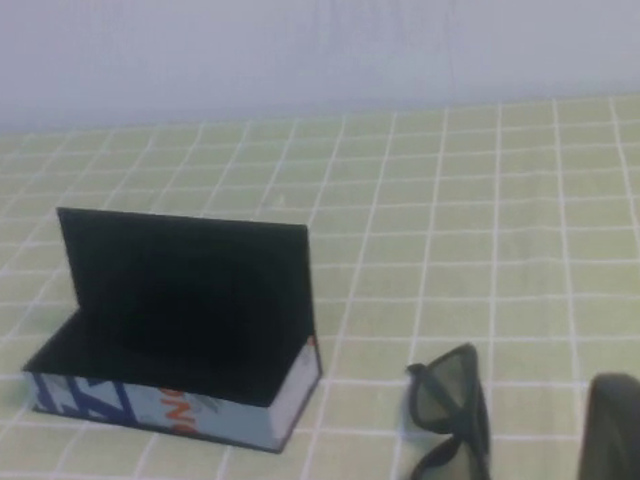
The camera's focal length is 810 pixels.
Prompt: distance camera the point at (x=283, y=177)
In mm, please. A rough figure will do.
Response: 690

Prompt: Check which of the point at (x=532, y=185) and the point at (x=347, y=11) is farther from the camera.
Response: point at (x=347, y=11)

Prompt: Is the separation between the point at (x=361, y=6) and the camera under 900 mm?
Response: Yes

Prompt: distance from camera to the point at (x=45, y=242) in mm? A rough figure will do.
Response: 646

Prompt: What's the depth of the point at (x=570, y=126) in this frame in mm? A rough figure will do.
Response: 699

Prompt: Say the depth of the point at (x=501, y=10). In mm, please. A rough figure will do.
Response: 707

